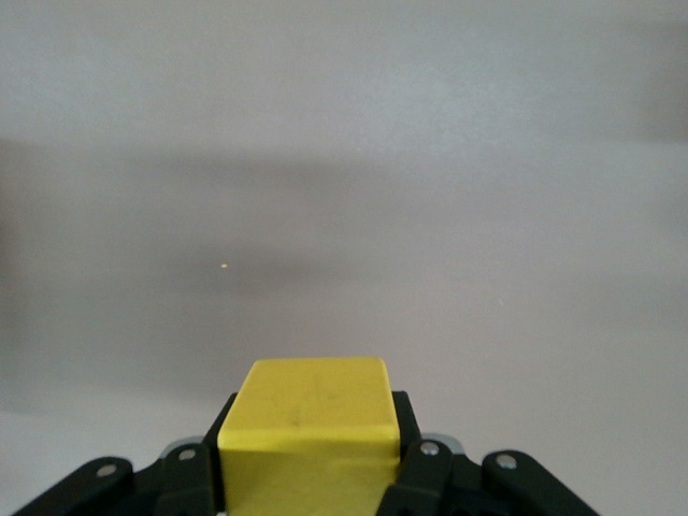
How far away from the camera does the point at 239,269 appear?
466mm

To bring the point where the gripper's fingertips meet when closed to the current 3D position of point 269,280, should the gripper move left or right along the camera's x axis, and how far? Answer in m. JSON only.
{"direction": "left", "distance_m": 0.076}

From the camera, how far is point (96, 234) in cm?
46.6

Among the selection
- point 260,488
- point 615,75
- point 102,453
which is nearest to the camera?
point 260,488

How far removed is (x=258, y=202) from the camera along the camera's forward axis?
0.443m

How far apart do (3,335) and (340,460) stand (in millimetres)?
584

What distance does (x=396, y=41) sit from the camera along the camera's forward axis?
38.9 centimetres

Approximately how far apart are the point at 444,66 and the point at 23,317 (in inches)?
22.10

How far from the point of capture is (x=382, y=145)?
1.368ft

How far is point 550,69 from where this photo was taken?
387mm

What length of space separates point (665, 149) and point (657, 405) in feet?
0.957

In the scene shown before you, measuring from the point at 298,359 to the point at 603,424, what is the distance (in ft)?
1.623

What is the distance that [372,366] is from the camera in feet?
0.485

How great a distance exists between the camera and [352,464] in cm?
11.4

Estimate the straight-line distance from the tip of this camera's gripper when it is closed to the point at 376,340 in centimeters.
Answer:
32.0

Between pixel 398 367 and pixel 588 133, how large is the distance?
315mm

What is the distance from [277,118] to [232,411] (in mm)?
350

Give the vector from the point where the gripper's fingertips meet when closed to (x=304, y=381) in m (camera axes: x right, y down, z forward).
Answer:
(-0.003, -0.020, -0.026)

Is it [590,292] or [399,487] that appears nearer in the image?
[399,487]

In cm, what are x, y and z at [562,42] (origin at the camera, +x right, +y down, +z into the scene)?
(19.9, -20.0, 38.0)

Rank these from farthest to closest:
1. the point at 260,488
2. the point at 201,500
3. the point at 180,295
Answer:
the point at 180,295
the point at 260,488
the point at 201,500

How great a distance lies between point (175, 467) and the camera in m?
0.107

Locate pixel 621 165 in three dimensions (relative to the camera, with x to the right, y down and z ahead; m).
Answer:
(0.271, -0.093, 0.406)

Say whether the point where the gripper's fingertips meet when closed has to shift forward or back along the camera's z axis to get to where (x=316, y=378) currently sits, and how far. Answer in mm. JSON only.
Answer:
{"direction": "back", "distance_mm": 25}

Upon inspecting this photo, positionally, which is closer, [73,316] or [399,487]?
[399,487]

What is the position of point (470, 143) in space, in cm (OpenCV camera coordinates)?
(12.2, -11.5, 41.1)
